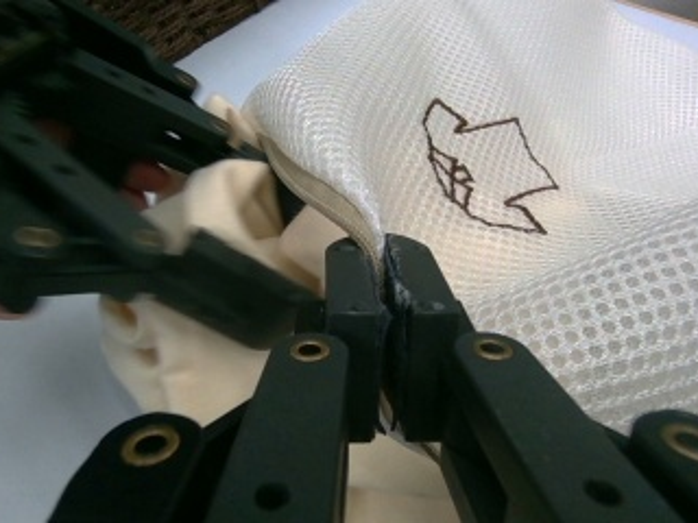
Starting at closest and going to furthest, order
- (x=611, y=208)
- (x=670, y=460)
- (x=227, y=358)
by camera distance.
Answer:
(x=670, y=460) → (x=227, y=358) → (x=611, y=208)

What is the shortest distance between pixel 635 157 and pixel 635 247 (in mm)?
154

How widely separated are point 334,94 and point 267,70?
0.188m

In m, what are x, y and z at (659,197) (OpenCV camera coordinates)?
(0.158, -0.033, 0.240)

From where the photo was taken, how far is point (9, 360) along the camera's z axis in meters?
0.233

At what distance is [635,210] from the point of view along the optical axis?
0.235 meters

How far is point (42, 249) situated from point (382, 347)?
73 millimetres

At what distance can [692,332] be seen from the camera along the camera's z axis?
0.126 metres

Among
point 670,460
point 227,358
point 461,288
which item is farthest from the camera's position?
point 461,288

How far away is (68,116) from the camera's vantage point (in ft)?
0.448

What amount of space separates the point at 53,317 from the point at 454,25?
246mm

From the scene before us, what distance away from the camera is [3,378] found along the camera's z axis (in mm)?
228

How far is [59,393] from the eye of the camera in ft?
0.723

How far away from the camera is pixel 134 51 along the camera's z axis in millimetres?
151

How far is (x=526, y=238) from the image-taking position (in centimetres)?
22.2

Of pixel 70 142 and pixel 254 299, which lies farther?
pixel 70 142

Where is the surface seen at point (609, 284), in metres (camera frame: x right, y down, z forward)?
(0.074, 0.007, 0.135)

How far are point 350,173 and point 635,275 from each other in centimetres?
8.5

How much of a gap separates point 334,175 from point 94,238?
59mm

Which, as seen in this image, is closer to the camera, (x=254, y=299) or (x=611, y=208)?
(x=254, y=299)

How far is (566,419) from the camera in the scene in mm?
59

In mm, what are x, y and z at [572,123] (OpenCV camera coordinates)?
(124, -77, 263)
